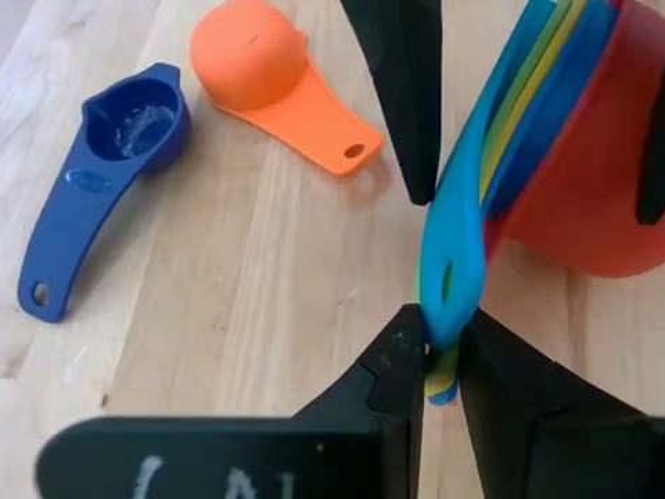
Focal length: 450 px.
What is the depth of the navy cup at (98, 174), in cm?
20.9
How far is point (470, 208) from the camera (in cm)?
9.4
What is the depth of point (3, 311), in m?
0.207
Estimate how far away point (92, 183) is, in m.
0.204
